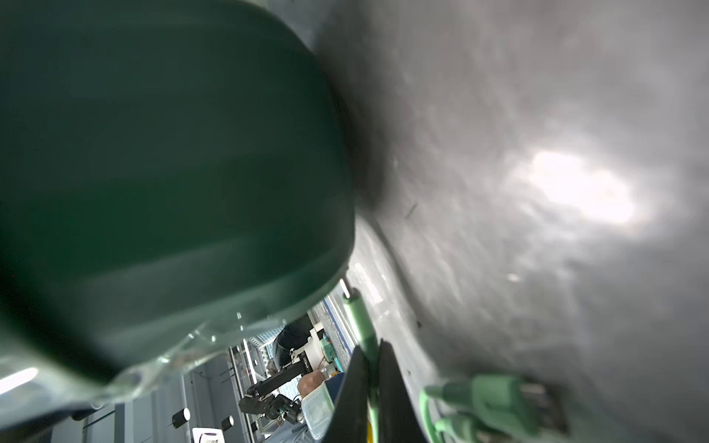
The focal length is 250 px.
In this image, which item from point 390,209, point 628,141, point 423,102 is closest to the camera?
point 628,141

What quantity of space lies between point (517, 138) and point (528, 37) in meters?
0.011

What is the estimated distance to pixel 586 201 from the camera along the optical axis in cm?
2.9

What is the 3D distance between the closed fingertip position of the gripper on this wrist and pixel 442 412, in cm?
3.9

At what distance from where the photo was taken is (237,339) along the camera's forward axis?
6.6cm

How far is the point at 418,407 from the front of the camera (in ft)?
0.441

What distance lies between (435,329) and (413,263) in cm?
2.1

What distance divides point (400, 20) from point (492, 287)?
48 mm

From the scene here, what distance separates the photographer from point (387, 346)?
88 mm

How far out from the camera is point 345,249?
0.071 meters

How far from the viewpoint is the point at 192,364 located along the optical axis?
7.0cm

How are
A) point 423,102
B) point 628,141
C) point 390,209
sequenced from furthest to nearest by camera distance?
point 390,209 > point 423,102 > point 628,141

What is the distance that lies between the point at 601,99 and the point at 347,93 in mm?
56

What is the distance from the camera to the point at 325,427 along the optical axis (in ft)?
1.718

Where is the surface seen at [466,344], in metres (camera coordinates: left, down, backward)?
(-0.026, 0.031, -0.064)

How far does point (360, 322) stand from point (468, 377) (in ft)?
0.116

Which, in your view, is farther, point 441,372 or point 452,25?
point 441,372

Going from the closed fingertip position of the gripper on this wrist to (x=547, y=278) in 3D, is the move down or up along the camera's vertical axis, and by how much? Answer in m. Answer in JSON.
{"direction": "up", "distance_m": 0.042}

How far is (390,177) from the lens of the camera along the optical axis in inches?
2.60

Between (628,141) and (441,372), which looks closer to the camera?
(628,141)

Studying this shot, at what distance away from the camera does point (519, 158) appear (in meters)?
0.034

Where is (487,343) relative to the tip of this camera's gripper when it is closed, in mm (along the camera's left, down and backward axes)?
(-27, -24, 39)

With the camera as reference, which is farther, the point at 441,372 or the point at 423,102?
the point at 441,372

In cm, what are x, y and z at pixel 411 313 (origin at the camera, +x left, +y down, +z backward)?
(-1.7, 3.3, -9.1)

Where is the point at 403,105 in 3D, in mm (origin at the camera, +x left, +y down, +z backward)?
(-8, -21, -50)
